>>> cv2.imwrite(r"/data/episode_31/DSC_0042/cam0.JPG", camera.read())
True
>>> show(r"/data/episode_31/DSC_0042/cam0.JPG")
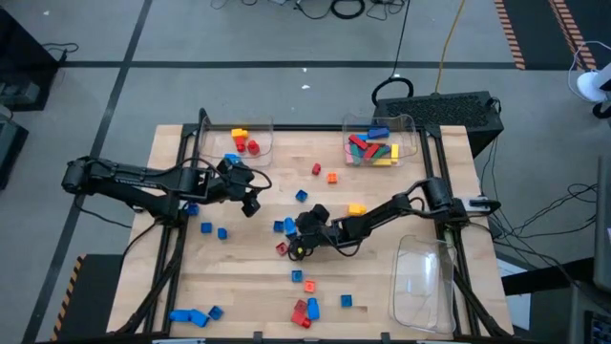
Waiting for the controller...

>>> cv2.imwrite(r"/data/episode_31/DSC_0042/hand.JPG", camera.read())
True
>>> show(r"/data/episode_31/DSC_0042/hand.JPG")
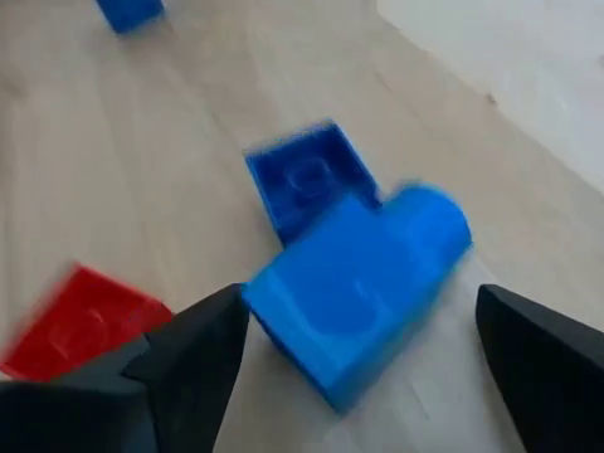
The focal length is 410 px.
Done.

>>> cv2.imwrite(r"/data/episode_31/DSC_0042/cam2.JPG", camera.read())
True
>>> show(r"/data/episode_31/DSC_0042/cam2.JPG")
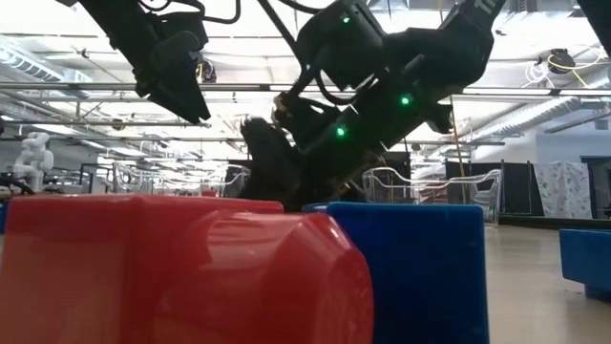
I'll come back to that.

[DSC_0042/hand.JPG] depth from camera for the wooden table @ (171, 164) 17.0 cm.
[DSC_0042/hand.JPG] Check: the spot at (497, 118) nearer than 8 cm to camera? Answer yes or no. No.
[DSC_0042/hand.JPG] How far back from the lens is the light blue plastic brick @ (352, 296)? 9.0 cm.
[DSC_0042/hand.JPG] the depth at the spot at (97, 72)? 22.1 cm.
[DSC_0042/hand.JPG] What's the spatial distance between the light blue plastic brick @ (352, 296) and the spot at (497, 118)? 10.4 cm.
